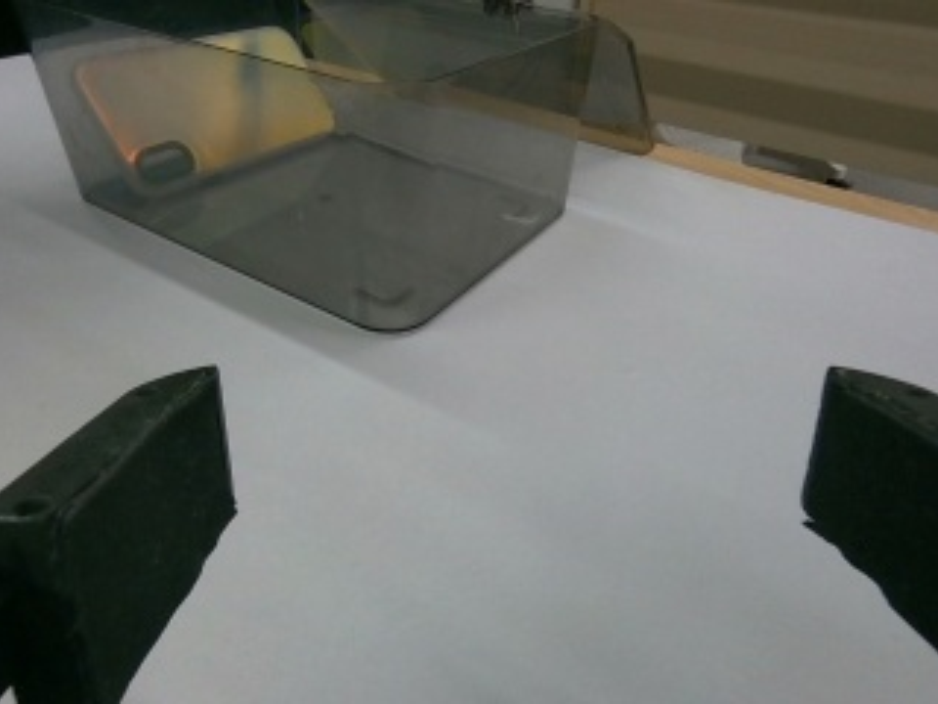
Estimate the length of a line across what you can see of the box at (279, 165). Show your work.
Physical size ≈ 25.2 cm
Edges: (71, 165), (570, 165)
Size in pixels = 570 − 71 = 499 px
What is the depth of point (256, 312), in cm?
26.6
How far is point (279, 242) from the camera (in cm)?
25.8
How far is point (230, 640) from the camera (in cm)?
15.6
